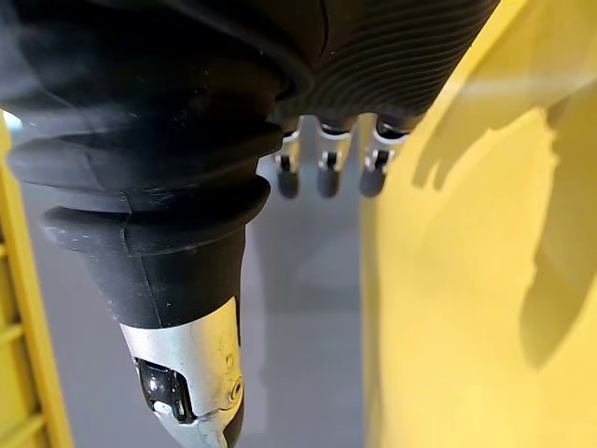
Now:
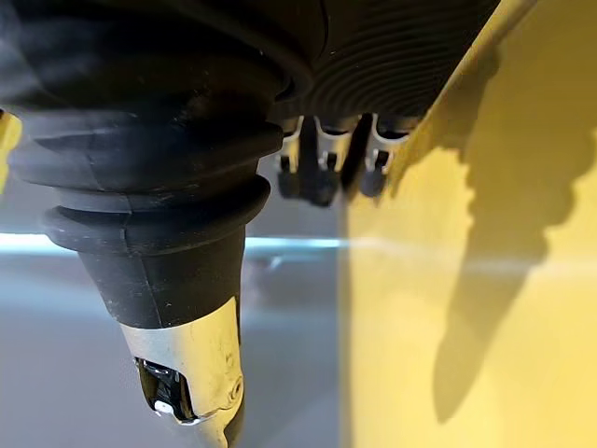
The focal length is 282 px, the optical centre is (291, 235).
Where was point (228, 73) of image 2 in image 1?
on the gripper
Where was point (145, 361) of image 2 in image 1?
on the gripper
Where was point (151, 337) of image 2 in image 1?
on the gripper
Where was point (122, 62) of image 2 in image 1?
on the gripper
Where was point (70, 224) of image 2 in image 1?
on the gripper
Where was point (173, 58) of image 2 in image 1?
on the gripper
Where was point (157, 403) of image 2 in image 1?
on the gripper
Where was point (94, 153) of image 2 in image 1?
on the gripper
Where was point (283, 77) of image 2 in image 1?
on the gripper
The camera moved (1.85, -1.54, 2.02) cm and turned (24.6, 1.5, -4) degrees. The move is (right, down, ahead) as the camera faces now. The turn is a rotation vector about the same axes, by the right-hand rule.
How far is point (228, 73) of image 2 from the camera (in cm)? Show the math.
Same point in image 1: it moves with the camera, so can't triangulate
Depth ≈ 4.9 cm
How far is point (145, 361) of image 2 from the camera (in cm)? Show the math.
Same point in image 1: it moves with the camera, so can't triangulate
Depth ≈ 8.3 cm
